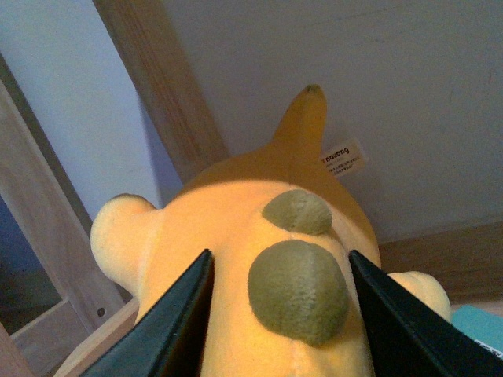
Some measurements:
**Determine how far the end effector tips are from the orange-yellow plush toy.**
2.2 cm

